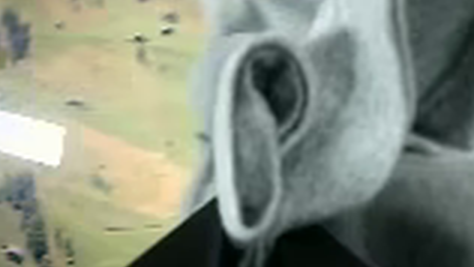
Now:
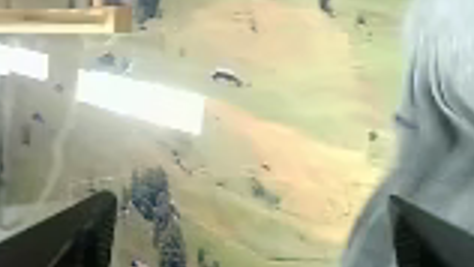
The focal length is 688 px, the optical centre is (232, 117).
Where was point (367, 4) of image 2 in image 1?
[166, 60]
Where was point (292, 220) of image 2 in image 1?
[120, 201]
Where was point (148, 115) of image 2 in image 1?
[18, 132]
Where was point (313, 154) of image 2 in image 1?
[133, 156]
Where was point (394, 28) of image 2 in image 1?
[180, 76]
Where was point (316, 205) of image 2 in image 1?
[135, 190]
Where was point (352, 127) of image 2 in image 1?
[158, 138]
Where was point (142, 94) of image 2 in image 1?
[13, 116]
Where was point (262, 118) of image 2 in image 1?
[101, 133]
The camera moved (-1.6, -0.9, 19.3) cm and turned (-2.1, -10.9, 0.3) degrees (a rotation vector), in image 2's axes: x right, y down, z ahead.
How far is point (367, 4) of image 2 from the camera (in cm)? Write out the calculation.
Same point in image 1: (166, 60)
Lens distortion: small
Corrected for the turn = (166, 60) rotated by (2.1, 10.9, -0.3) degrees = (297, 34)
Disparity in x = 297 - 367 = -70 px
Pixels from centre = 297 - 232 = 65 px
Depth = (focal length · move right - pixels from centre · move ahead) / disparity = (688 · (-1.6) - 65 · 19.3) / (-70) = (-1100.8 - 1254.5) / (-70) = -2355.3 / (-70) = 33.6 cm
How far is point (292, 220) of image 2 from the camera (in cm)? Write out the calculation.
Same point in image 1: (120, 201)
Lens distortion: small
Corrected for the turn = (120, 201) rotated by (2.1, 10.9, -0.3) degrees = (252, 175)
Disparity in y = 175 - 220 = -45 px
Pixels from centre = 175 - 117 = 58 px
Depth = (focal length · move down - pixels from centre · move ahead) / disparity = (688 · (-0.9) - 58 · 19.3) / (-45) = (-619.2 - 1119.4) / (-45) = -1738.6 / (-45) = 38.6 cm
